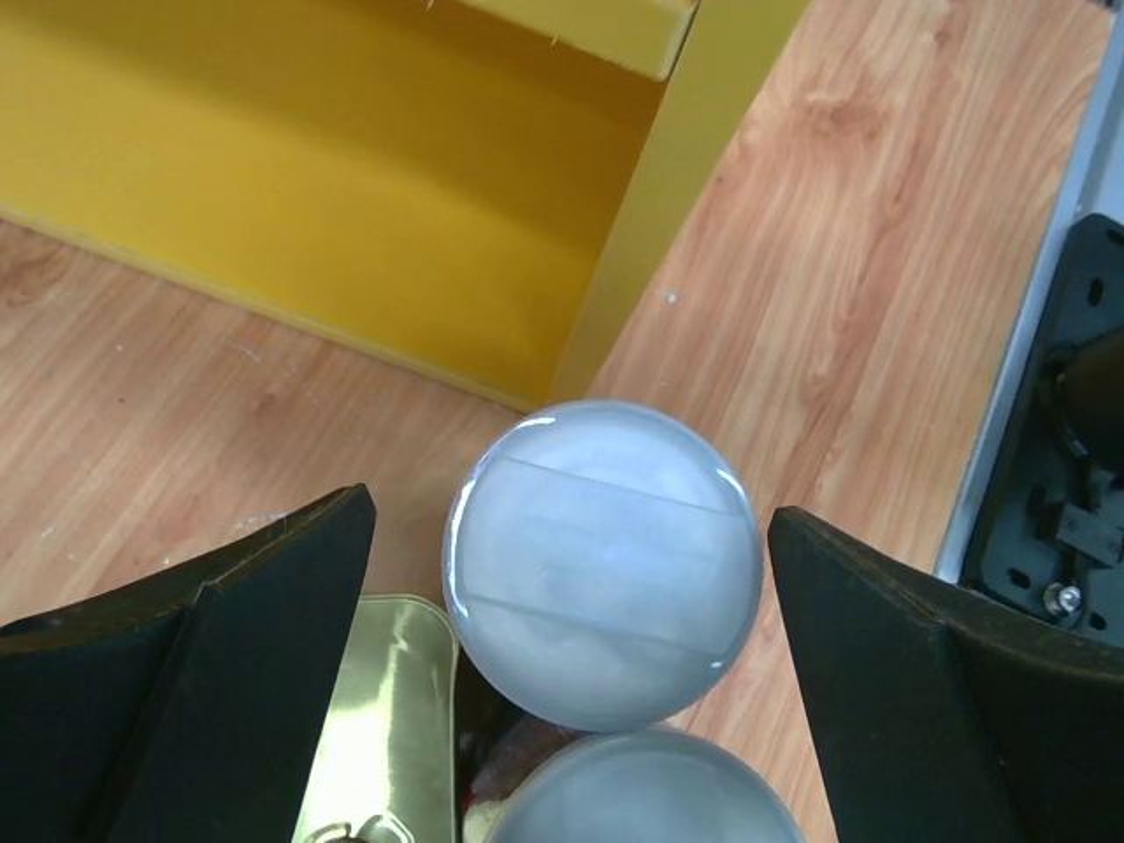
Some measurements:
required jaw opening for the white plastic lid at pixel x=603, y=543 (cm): 6
